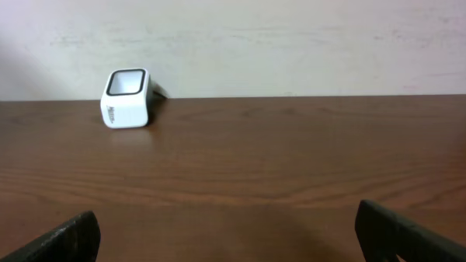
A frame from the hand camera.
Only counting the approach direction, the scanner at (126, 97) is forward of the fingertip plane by 38.5 cm.
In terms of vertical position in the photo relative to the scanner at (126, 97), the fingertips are further down.
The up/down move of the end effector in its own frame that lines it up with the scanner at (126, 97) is 5.6 cm down.
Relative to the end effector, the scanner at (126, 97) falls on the left.
